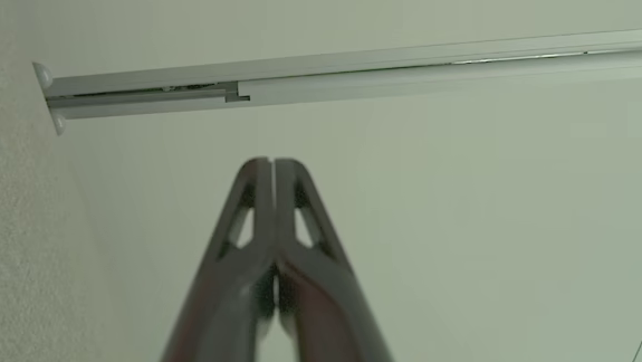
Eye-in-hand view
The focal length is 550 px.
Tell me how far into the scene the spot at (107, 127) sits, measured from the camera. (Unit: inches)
roughly 29 in
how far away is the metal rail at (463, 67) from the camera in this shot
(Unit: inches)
roughly 30 in
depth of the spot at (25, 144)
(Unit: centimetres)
roughly 35 cm
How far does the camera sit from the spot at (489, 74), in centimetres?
roughly 77 cm
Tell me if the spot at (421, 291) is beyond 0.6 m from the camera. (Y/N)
Y
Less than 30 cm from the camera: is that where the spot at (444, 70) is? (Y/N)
N
